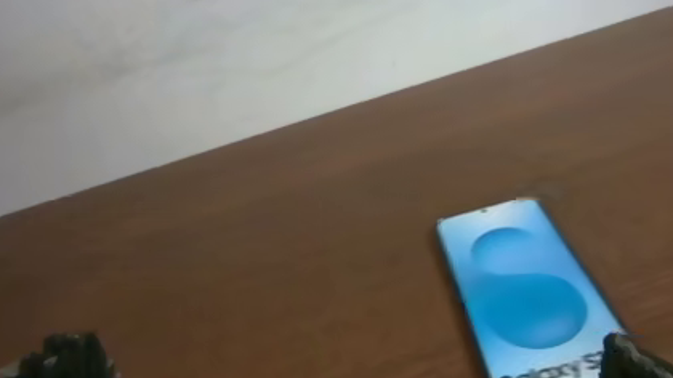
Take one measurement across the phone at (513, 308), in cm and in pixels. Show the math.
Real span ~ 7.4 cm
Edges: (471, 323), (592, 281)
Apparent span = sqrt((592 - 471)**2 + (323 - 281)**2) = 128 px
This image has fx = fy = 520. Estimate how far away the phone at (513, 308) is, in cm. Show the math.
Distance from the camera = focal length * real span / apparent span = 520 * 7.4 / 128 = 30.1 cm
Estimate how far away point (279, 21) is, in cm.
56.9
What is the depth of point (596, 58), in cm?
56.2
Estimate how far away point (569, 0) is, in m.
0.611
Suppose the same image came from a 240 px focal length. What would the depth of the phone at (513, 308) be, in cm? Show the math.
Distance from the camera = focal length * real span / apparent span = 240 * 7.4 / 128 = 13.9 cm
